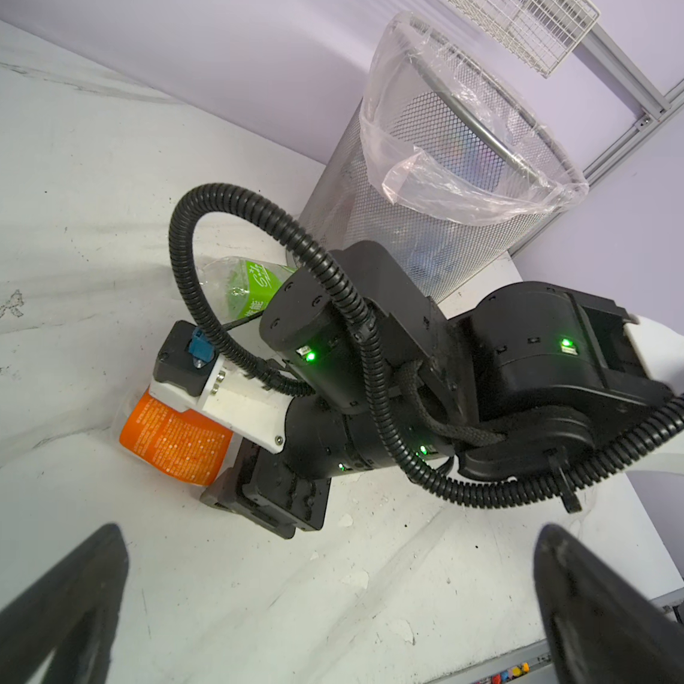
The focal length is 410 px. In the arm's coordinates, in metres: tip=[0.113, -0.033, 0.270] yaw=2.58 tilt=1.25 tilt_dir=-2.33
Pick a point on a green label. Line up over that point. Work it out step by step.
Green label: at (263, 281)
Going straight down, the gripper lands at: (121, 655)
Gap right in the image ≈ 0.035 m
Gap up in the image ≈ 0.286 m
Image right, in the arm's axes = (cos(yaw), sin(yaw)) = (cos(2.58), sin(2.58)) = (-0.846, 0.533)
Image up, in the arm's axes = (-sin(yaw), cos(yaw)) = (-0.533, -0.846)
Move = gap right × image right + gap up × image up = 0.035 × (-0.846, 0.533) + 0.286 × (-0.533, -0.846) = (-0.182, -0.223) m
Target = tip + move = (0.113, -0.033) + (-0.182, -0.223) = (-0.069, -0.256) m
Length of the move = √((-0.182)² + (-0.223)²) = 0.288 m
Lined up to begin with (within 0.02 m)? 0.288 ≥ 0.02, so no
